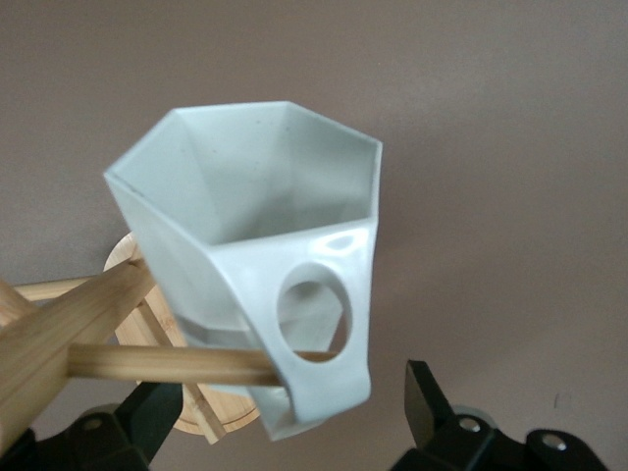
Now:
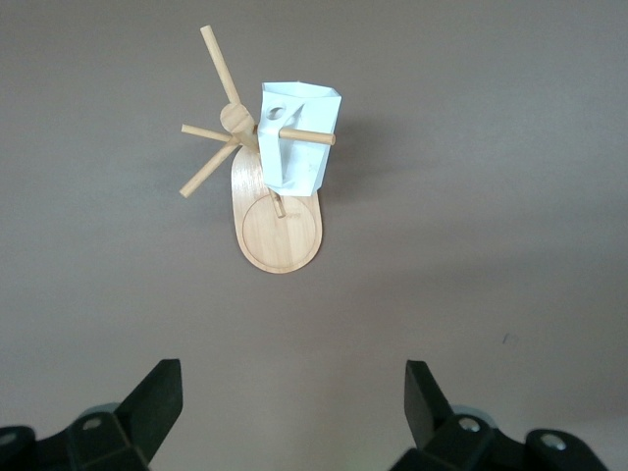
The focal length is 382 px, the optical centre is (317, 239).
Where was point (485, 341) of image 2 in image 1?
[533, 416]
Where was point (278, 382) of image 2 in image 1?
out of view
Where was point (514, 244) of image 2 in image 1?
[544, 280]
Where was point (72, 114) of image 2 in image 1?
out of view
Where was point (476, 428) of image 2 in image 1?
on the gripper
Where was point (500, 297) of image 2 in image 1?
[540, 354]
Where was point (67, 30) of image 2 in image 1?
out of view
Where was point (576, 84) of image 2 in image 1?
[578, 45]
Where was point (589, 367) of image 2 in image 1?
out of view
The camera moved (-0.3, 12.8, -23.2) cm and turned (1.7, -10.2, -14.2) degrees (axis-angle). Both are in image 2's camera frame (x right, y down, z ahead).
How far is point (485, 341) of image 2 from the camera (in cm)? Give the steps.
Match in image 1: (533, 416)
Lens distortion: small
Corrected for the turn = (533, 416) rotated by (-1.7, 10.2, 14.2) degrees = (576, 516)
Shift in y = 516 - 341 = 175 px
Pixels from centre = 516 - 239 = 277 px
Depth = (focal length × move down - pixels from centre × move ahead) / shift = (382 × 12.8 - 277 × (-23.2)) / 175 = (4889.6 - (-6426.4)) / 175 = 11316 / 175 = 64.7 cm
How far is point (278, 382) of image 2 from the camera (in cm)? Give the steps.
Match in image 1: out of view, so can't triangulate
Depth ≈ 64.4 cm
